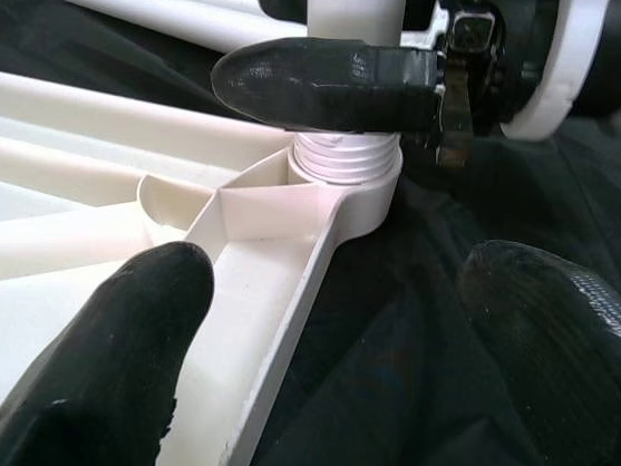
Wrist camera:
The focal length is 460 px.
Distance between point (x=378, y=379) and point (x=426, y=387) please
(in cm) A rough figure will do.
2 centimetres.

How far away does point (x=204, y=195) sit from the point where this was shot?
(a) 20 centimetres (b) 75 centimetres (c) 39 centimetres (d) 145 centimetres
(a)

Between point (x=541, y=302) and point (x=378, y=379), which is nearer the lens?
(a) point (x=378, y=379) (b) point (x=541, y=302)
(b)

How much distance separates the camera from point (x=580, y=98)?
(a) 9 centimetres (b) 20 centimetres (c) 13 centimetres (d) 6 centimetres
(c)

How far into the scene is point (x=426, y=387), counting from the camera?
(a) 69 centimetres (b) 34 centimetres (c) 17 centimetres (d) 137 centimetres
(c)

